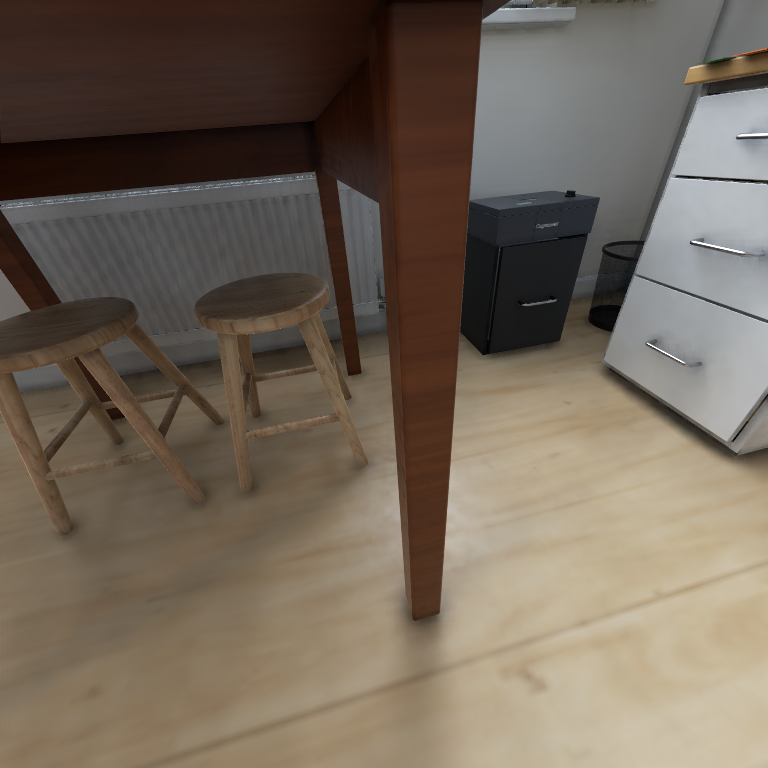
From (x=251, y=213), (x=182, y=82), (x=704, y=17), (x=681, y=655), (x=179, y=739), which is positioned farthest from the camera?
(x=704, y=17)

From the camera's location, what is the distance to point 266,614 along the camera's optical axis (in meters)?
0.59

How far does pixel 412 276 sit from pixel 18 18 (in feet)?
0.71

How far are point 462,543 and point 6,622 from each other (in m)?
0.86

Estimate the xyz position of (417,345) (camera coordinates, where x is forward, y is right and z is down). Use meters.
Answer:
(0.259, 0.026, -0.030)

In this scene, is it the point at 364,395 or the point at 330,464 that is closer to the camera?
the point at 330,464

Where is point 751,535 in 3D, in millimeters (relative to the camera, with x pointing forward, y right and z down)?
(648, 713, 294)

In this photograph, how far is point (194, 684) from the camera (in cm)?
52.2

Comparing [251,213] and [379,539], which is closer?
[379,539]

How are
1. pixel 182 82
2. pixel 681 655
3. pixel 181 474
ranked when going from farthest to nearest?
1. pixel 181 474
2. pixel 681 655
3. pixel 182 82

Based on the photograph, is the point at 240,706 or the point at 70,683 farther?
the point at 70,683

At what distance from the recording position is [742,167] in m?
0.65

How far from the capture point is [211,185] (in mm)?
1000

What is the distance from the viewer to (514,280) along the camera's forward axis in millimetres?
1081

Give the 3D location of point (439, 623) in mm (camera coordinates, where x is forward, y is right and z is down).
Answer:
(565, 94, 406)

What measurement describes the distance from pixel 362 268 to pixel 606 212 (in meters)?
1.08

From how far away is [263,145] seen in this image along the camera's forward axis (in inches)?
31.19

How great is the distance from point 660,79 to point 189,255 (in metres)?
1.73

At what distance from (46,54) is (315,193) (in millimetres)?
939

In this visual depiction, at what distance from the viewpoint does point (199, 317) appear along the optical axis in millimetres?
633

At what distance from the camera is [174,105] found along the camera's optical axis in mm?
408

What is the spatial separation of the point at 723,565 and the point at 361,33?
92.7cm

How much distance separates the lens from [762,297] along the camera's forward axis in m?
0.66
